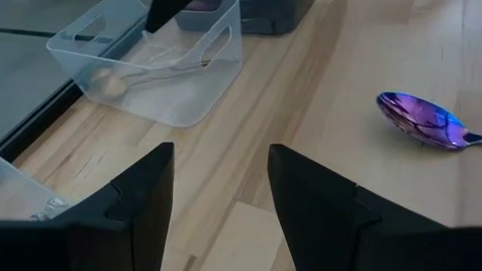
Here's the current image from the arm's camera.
sideways move needed to align with the purple spoon seen at column 418, row 116? Reply in plain English.
Taken left-right from the claw, the purple spoon seen at column 418, row 116 is located 6.0 inches to the right.
Project the fingertip-to-purple spoon seen at column 418, row 116 vector onto the approach axis: how long is it? Reply in plain English.
The axial distance from the jaws to the purple spoon seen at column 418, row 116 is 4.9 inches.
